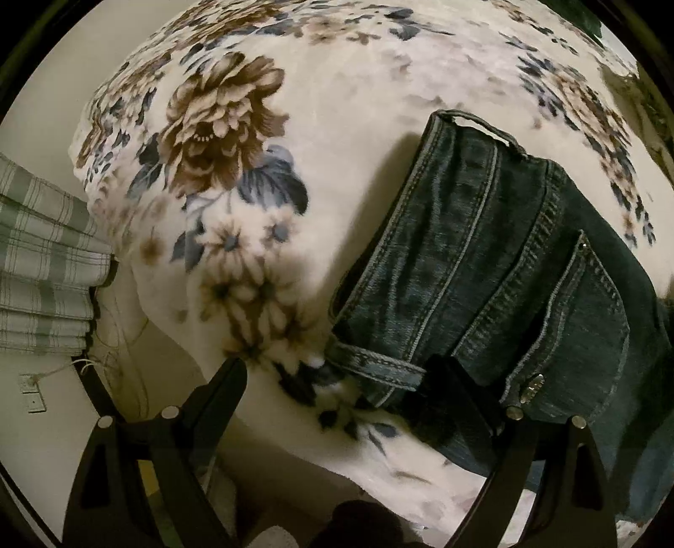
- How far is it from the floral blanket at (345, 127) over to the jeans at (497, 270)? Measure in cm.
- 13.2 cm
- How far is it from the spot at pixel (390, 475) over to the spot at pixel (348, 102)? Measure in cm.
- 24.8 cm
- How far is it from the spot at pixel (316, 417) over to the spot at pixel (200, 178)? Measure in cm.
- 19.8 cm
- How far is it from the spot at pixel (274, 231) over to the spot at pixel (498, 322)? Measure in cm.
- 14.3 cm
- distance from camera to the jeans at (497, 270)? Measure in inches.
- 3.9 in
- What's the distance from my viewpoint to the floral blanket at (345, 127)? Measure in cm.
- 15.2 cm
